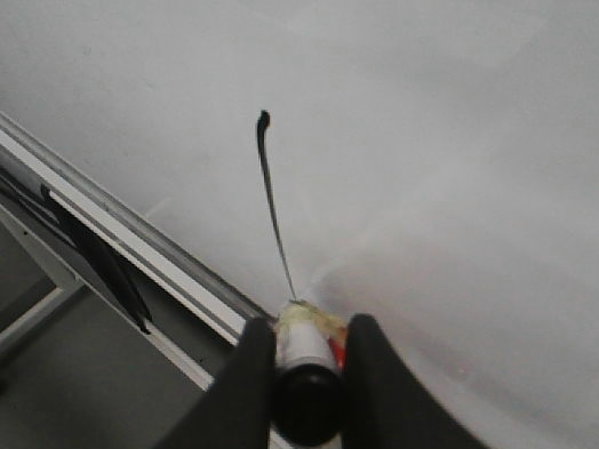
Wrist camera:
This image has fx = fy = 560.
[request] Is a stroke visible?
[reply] Yes
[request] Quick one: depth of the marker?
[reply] 3.6 in
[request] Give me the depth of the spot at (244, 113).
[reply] 6.3 in
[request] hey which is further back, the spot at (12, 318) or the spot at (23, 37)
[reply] The spot at (12, 318)
